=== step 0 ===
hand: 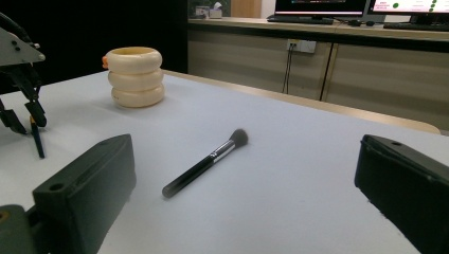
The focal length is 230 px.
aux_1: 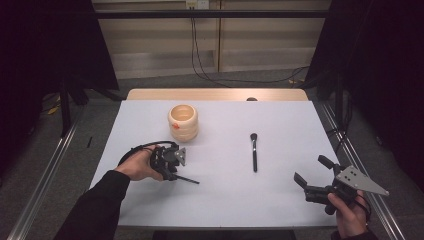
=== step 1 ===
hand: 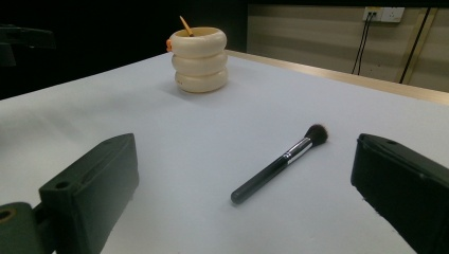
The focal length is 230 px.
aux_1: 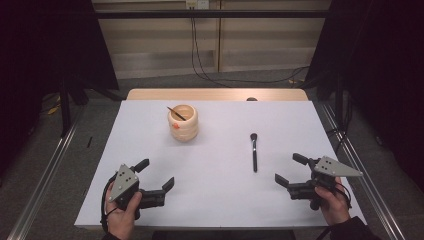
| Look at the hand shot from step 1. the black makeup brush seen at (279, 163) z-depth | 24 cm |
